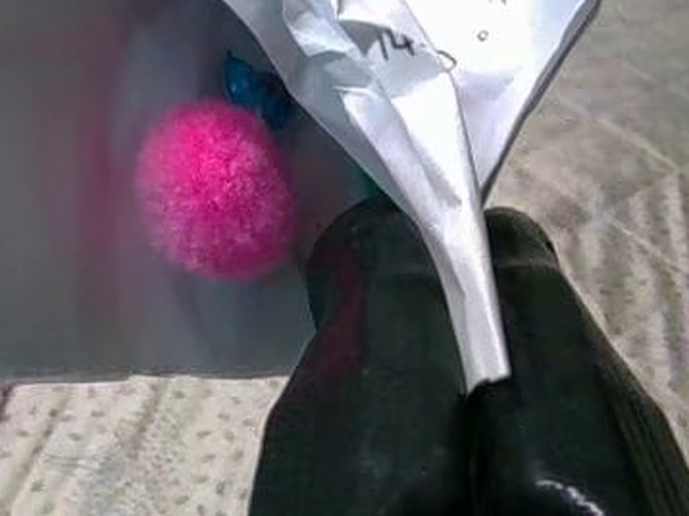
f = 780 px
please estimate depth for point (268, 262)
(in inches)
4.1in

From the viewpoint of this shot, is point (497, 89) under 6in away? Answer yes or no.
Yes

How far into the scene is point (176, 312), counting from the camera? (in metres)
0.112m

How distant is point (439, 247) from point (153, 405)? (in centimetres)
47.8cm

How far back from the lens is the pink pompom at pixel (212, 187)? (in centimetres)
10.2cm

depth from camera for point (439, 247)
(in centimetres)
6.8cm

